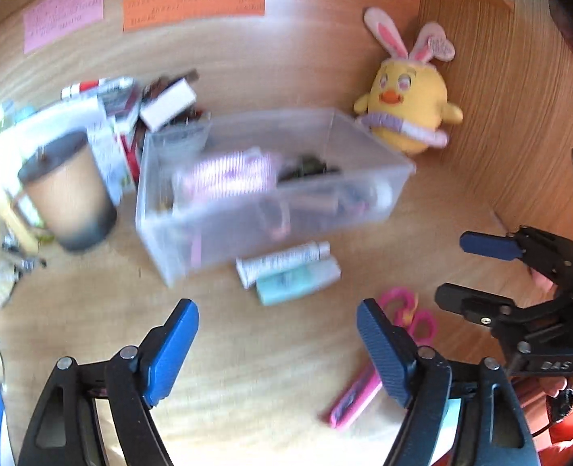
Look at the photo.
I need to know: is pixel (194, 195) over 9 centimetres from the camera?
Answer: yes
I need to know: is pixel (437, 212) over 20 centimetres from the camera?
Answer: yes
I need to know: is pixel (451, 291) over 8 centimetres from the camera?
Answer: yes
I need to know: is pixel (419, 242) over 40 centimetres from the camera?
Answer: no
I need to know: is pixel (117, 202) over 60 centimetres from the camera?
Answer: no
I need to know: is pixel (392, 339) over 10 centimetres from the camera?
Answer: no
How far is pixel (194, 195) from pixel (140, 333) (centimetres)? A rough figure will do. Spell it out.
Answer: twelve centimetres
